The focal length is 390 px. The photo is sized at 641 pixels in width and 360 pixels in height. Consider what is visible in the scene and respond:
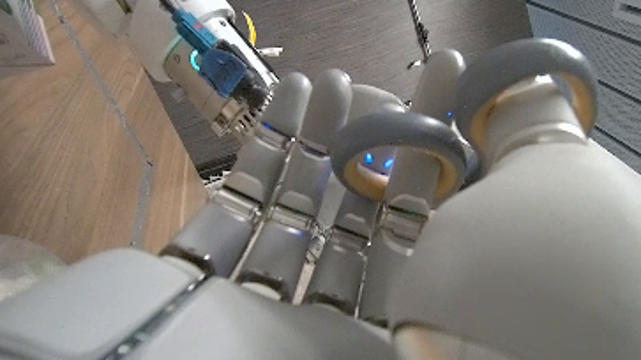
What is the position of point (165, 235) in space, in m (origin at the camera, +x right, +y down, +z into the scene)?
(-0.217, 0.076, 0.603)

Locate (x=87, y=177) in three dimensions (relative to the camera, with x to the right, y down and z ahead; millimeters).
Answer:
(-235, 0, 452)

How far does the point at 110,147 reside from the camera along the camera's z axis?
0.532m

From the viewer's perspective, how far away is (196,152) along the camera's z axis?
1.822 meters

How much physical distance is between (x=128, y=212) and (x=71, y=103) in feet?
0.402

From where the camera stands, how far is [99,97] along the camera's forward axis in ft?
1.808

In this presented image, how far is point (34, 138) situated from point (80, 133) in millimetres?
85

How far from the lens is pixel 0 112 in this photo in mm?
361

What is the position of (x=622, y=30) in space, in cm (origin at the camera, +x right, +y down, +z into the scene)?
(117.5, -54.0, 140.1)

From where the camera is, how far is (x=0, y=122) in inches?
14.05

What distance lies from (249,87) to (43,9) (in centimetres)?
34.8

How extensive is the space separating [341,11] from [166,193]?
4.527 ft

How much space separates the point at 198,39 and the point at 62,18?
35.2 centimetres

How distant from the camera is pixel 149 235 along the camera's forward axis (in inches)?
21.55

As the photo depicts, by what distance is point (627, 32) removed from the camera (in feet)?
4.510

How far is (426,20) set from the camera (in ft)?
5.996

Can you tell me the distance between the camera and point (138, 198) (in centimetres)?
55.8
